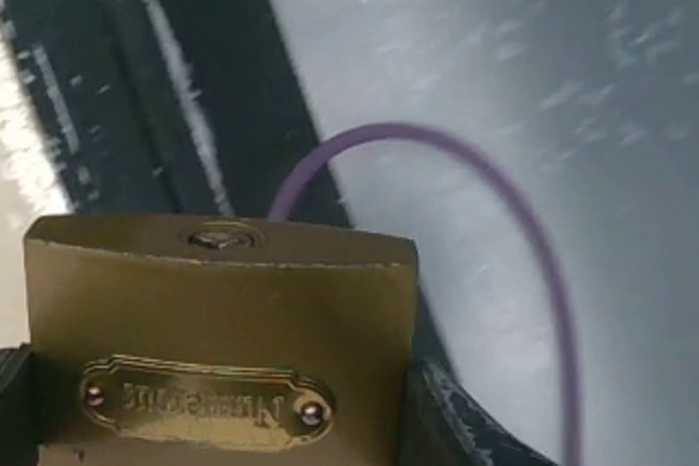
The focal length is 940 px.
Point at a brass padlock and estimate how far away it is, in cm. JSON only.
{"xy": [218, 325], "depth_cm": 13.2}
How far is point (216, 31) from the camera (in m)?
0.393
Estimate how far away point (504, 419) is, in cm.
40.1
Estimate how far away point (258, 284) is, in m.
0.130
